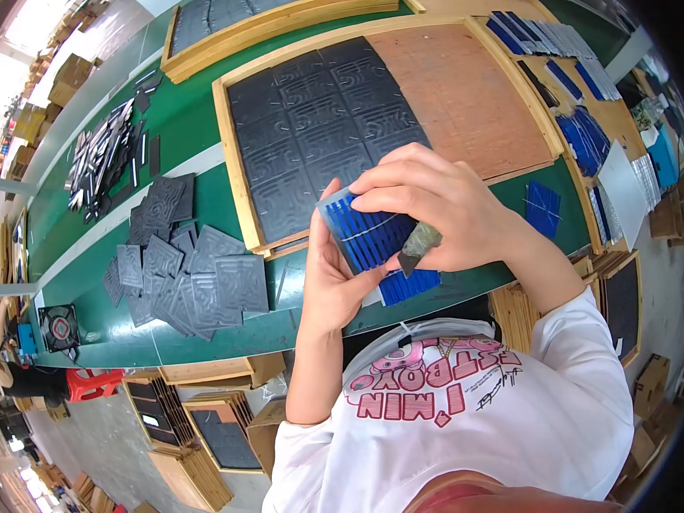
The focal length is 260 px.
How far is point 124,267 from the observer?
1.195ft

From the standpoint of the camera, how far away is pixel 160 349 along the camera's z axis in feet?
1.213

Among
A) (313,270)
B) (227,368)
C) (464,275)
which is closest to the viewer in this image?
(313,270)

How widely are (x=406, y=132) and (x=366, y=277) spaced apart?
0.642ft

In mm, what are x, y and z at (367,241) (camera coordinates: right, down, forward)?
(23, -13, 238)

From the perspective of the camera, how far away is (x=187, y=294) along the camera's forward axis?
0.347 m

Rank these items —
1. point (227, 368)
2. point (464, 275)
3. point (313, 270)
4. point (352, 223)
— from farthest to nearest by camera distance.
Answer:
point (227, 368)
point (464, 275)
point (313, 270)
point (352, 223)

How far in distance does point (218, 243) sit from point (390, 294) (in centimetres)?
24.9

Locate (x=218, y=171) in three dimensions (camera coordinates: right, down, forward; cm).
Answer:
(-18.6, -13.2, 35.7)

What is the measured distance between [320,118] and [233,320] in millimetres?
309

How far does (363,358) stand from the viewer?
451mm

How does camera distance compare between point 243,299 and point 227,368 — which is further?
point 227,368

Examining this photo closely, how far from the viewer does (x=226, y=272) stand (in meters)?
0.338

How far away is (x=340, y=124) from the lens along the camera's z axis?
31.3 cm

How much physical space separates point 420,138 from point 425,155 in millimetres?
141

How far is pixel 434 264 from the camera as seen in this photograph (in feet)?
0.706

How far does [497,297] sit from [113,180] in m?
1.229

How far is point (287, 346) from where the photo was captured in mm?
348

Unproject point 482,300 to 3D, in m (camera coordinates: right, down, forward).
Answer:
(0.277, 0.085, 0.459)

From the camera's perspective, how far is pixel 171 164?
373 millimetres

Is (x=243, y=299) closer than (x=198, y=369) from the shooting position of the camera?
Yes

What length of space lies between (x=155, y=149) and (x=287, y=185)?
322 mm
